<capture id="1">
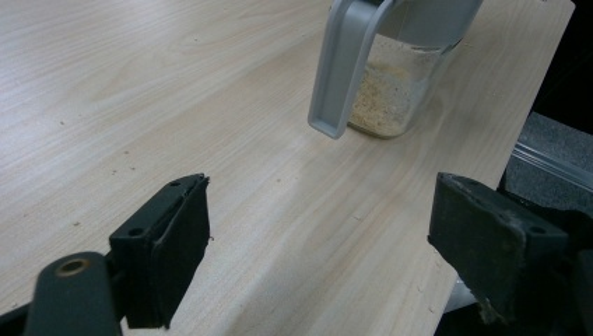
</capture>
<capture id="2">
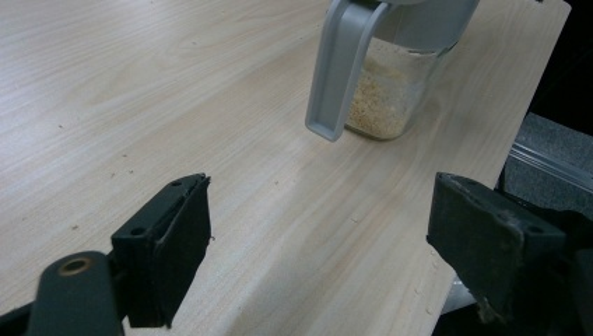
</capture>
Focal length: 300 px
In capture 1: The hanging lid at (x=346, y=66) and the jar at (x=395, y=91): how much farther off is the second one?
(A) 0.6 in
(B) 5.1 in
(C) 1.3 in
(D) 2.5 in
C

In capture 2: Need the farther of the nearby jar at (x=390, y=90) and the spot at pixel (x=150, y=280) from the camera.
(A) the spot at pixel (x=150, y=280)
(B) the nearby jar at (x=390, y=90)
B

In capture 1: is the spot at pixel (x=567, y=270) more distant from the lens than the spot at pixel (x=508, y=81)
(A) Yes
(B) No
B

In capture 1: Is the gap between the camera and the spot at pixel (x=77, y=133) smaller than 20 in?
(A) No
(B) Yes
B

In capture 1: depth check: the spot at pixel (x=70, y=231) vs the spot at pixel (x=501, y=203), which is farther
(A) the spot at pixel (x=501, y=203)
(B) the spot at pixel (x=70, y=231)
B

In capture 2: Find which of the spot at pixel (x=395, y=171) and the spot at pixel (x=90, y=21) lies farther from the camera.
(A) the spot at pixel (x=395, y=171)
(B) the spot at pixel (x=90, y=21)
B

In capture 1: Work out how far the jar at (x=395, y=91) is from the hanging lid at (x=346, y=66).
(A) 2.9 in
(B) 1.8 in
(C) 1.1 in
B

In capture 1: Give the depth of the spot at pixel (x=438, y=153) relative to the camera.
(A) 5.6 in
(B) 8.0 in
B

